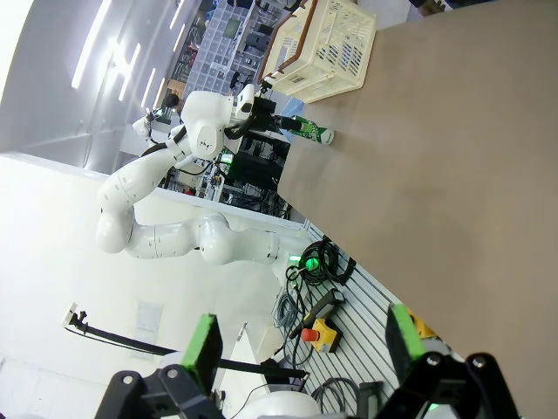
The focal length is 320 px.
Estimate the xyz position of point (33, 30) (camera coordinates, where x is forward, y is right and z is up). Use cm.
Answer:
(158.8, -180.0, 143.0)

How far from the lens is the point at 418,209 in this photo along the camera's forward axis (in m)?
0.557

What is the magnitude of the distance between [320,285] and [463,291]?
0.567 meters

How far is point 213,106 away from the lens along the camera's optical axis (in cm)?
74.8

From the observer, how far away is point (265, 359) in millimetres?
1254

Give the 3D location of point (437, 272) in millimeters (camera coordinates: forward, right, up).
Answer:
(475, 281, -90)

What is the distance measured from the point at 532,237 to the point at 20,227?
1710mm

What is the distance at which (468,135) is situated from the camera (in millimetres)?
452

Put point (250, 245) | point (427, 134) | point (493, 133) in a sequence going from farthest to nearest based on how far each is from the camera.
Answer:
point (250, 245) → point (427, 134) → point (493, 133)

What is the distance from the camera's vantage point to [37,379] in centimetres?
131.4

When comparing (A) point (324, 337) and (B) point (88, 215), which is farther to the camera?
(B) point (88, 215)

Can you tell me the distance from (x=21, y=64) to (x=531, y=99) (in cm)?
277.0

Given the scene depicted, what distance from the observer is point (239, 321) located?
1463mm

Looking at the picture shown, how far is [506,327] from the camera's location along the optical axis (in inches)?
12.45

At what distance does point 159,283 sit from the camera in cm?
134.0

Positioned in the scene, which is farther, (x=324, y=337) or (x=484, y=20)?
(x=324, y=337)

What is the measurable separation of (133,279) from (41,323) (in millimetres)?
616

